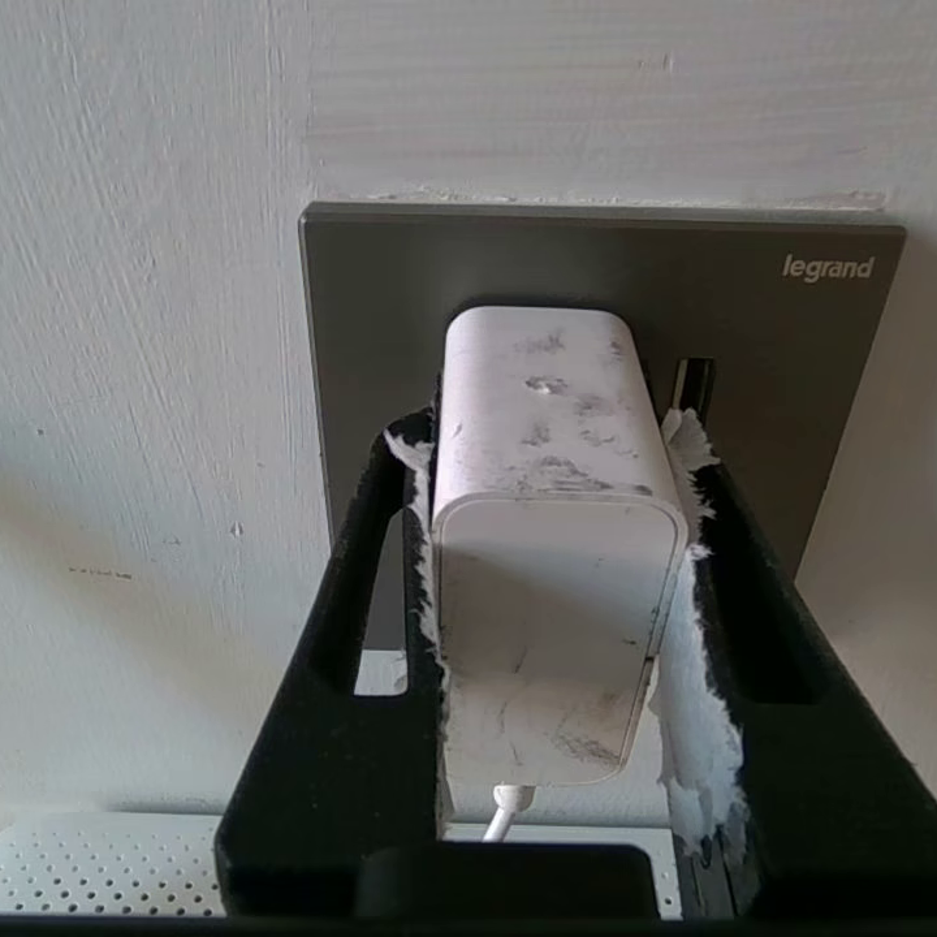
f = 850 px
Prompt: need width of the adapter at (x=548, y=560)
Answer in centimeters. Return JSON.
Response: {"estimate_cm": 2.9}

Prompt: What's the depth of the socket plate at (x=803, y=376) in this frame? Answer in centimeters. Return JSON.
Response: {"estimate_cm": 14.4}

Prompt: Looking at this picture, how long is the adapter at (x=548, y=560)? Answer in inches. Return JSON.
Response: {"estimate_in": 2.8}

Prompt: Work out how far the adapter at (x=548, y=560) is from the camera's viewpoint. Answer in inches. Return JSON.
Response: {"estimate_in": 3.9}

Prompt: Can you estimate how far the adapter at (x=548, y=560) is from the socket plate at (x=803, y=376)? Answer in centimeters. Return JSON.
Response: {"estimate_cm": 7.0}

